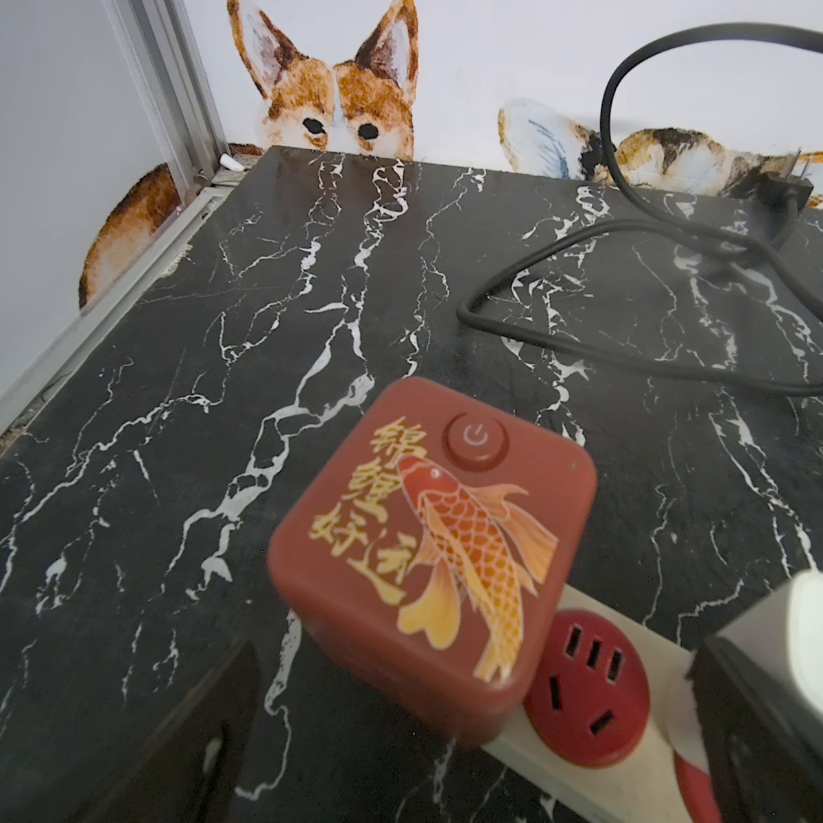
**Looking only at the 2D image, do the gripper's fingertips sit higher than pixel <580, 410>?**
no

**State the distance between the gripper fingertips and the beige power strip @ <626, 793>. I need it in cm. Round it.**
6 centimetres

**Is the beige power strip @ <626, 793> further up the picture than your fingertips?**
no

